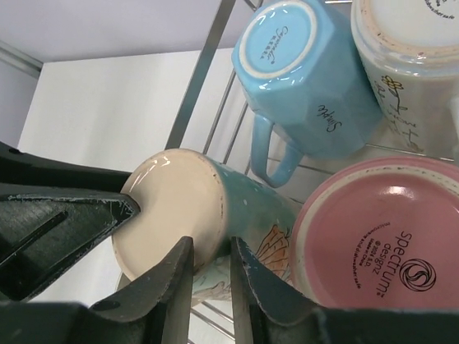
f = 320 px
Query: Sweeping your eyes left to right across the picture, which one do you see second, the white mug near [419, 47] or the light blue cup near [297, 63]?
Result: The white mug
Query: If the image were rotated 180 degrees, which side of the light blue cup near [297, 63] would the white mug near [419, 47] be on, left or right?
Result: Left
